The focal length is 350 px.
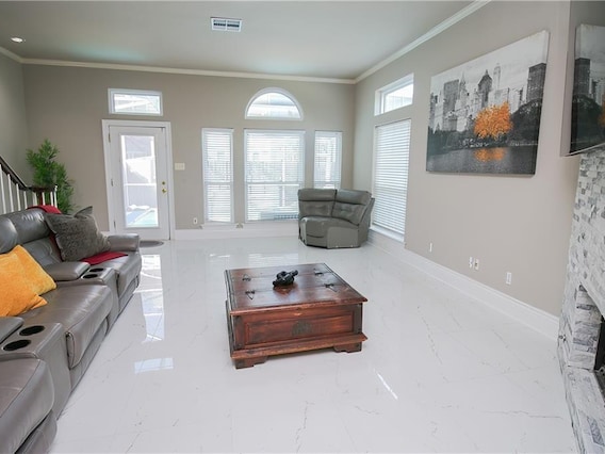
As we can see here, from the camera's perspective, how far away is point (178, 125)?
612 centimetres

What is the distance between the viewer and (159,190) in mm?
6246

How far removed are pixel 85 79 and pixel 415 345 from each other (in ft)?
20.4

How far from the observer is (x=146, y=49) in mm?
4923

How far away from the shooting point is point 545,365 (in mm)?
2423

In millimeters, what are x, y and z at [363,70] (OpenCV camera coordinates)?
(1049, -2678, 6099)

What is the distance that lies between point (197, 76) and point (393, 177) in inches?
147

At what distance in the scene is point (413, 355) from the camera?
2.53m

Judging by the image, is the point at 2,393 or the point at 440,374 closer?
the point at 2,393

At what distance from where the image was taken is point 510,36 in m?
3.19

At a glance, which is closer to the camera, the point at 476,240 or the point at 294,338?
the point at 294,338

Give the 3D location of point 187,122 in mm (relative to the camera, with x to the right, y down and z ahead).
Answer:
(-1996, -1827, 6152)

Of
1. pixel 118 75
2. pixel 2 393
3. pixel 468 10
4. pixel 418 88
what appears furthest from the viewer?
pixel 118 75

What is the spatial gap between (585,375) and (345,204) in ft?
14.4

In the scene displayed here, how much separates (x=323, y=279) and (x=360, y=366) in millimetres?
741

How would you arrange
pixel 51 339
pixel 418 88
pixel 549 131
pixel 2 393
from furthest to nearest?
pixel 418 88
pixel 549 131
pixel 51 339
pixel 2 393

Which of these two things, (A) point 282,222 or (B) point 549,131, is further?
(A) point 282,222

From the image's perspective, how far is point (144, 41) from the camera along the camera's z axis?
458 centimetres

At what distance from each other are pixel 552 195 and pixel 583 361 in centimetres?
130

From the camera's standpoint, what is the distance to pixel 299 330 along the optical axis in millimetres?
2461

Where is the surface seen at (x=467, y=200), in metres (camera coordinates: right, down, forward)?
(1.76, -0.28, 3.81)

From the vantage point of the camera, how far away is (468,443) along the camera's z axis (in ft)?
5.67

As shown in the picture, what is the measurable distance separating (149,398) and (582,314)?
2608 mm
